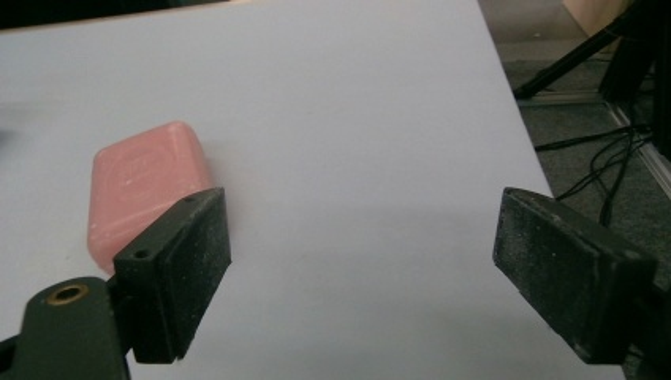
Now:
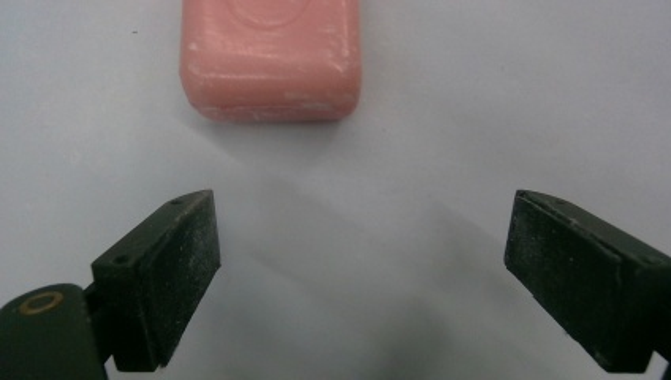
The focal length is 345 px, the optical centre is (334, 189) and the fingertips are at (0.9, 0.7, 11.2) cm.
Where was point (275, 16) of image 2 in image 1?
[145, 190]
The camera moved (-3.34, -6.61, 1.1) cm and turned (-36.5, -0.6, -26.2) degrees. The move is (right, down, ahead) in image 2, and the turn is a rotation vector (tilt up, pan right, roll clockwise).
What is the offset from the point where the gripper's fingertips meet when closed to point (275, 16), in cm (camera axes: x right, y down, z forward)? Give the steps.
Same point in image 1: (145, 190)
Lens distortion: small
With the camera's turn undone = (145, 190) rotated by (36.5, 0.6, 26.2) degrees = (172, -183)
Disparity in y = -183 - 16 = -199 px
Pixels from centre = -183 - 189 = -372 px
Depth = (focal length × move down - pixels from centre × move ahead) / disparity = (345 × (-6.61) - (-372) × 1.1) / (-199) = (-2280.45 - (-409.2)) / (-199) = -1871.25 / (-199) = 9.4 cm
Right of the camera = (x - centre x) × depth / focal length = (275 - 334) × 9.4 / 345 = -1.6 cm
Down from the camera = (y - centre y) × depth / focal length = (16 - 189) × 9.4 / 345 = -4.7 cm
From the fingertips = (right, down, depth) - fingertips = (-1.6, -4.7, 9.4) - (0.9, 0.7, 11.2) = (-2.5, -5.4, -1.8) cm
Between the fingers? no
